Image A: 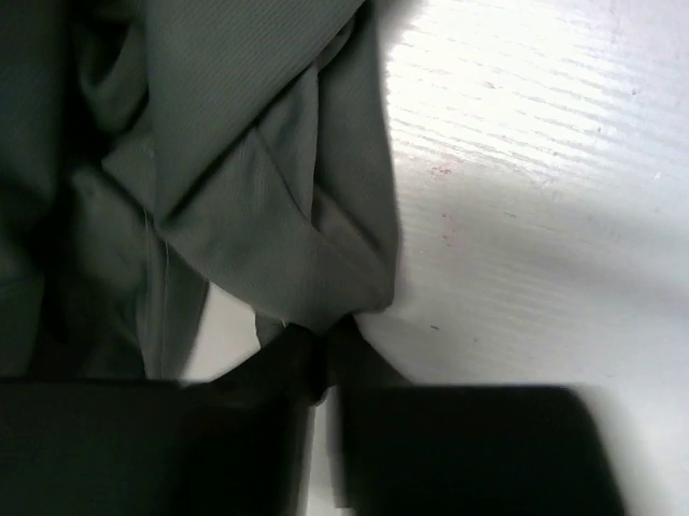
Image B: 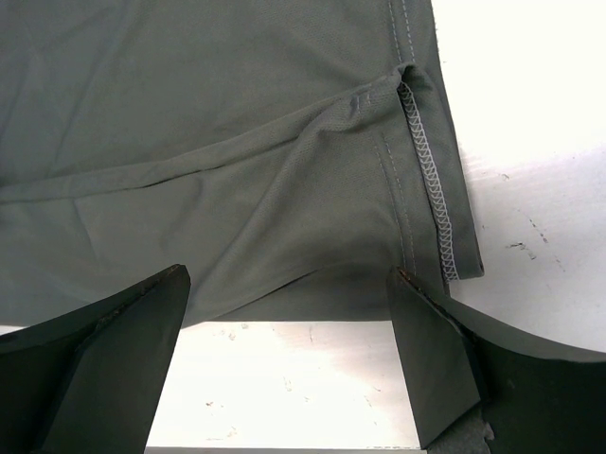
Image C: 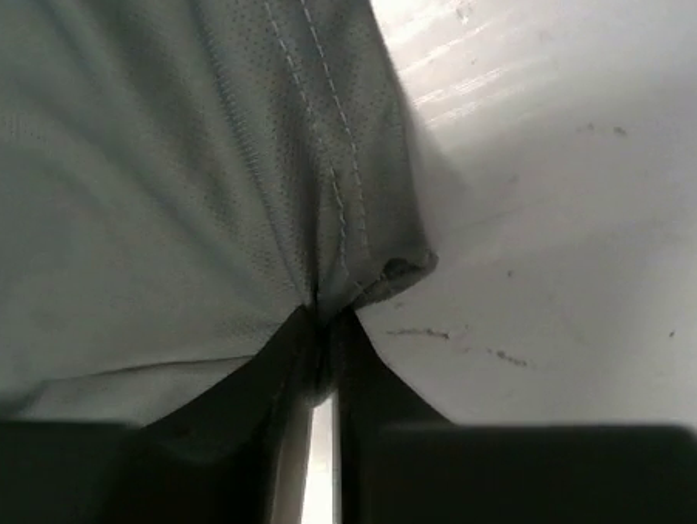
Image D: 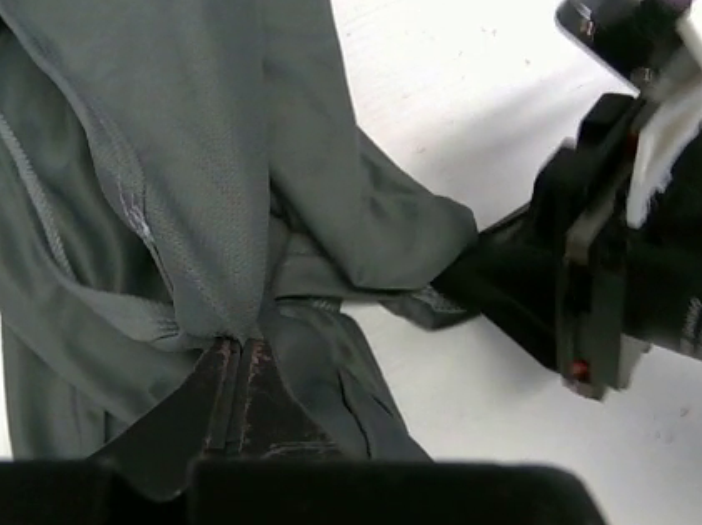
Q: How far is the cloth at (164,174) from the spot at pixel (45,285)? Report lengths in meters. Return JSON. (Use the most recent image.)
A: {"estimate_m": 0.073}
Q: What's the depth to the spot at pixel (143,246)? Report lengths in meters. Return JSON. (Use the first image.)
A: {"estimate_m": 0.147}
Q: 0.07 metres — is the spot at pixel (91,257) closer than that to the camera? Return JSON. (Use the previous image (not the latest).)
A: {"estimate": false}
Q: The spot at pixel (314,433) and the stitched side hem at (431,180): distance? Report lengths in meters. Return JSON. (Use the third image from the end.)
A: {"estimate_m": 0.203}
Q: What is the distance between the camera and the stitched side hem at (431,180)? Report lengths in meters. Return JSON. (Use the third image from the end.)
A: {"estimate_m": 0.199}
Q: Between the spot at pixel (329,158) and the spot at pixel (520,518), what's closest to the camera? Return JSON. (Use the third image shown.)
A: {"estimate": "spot at pixel (520,518)"}
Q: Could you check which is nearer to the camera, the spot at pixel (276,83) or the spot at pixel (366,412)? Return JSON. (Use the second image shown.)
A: {"estimate": "spot at pixel (276,83)"}
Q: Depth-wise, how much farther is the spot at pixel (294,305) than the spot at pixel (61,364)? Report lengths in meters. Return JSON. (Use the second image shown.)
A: {"estimate_m": 0.178}
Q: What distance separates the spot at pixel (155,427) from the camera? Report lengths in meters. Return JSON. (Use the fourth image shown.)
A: {"estimate_m": 0.088}
